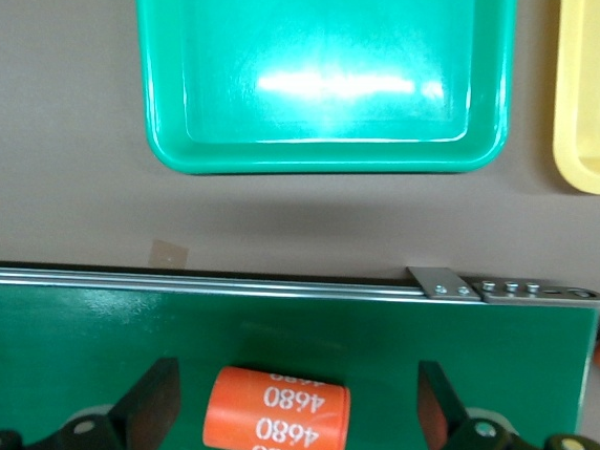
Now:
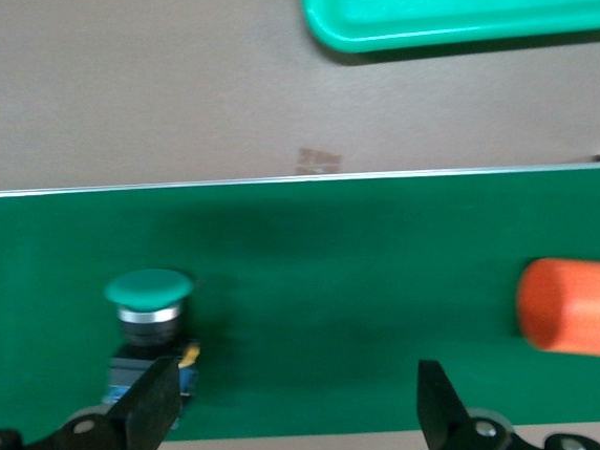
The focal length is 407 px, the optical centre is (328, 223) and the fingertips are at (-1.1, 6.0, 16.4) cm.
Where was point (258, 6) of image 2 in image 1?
[119, 120]
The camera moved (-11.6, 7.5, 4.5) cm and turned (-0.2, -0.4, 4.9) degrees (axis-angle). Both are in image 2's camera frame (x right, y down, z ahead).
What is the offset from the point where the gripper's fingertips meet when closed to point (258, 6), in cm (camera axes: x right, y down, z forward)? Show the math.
Match in image 1: (119, 120)
Lens distortion: small
With the camera's turn undone = (119, 120) rotated by (0.2, 0.4, -4.9) degrees = (114, 137)
Disparity in x = 114 - 258 = -144 px
Pixels from centre = 114 - 328 = -214 px
Depth = (focal length × move right - pixels from centre × move ahead) / disparity = (407 × (-11.6) - (-214) × 4.5) / (-144) = (-4721.2 - (-963)) / (-144) = -3758.2 / (-144) = 26.1 cm
Right of the camera = (x - centre x) × depth / focal length = (258 - 328) × 26.1 / 407 = -4.5 cm
Down from the camera = (y - centre y) × depth / focal length = (6 - 223) × 26.1 / 407 = -13.9 cm
Offset = (right, down, depth) - fingertips = (-4.5, -13.9, 26.1) - (-1.1, 6.0, 16.4) = (-3.4, -19.9, 9.7) cm
Between the fingers? no
